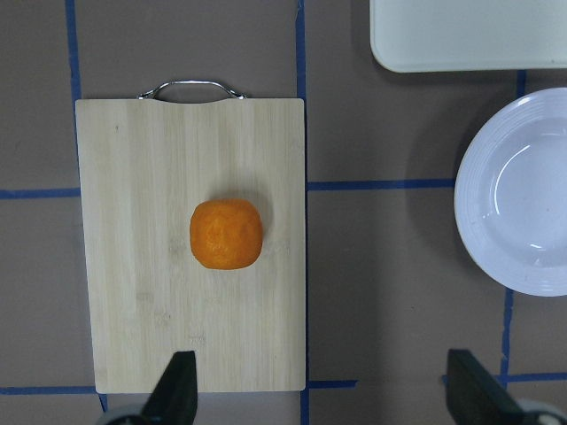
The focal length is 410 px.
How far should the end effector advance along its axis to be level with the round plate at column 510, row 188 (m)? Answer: About 0.251 meters.
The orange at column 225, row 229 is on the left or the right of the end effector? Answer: Left.
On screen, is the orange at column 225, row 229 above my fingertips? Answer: Yes.
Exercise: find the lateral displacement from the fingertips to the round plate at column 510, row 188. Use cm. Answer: 21.0 centimeters right.
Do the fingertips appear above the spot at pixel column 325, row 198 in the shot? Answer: No.
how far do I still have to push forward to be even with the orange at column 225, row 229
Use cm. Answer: About 19.8 centimeters.
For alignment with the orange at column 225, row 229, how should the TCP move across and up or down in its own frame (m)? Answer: 0.065 meters left, 0.023 meters up.
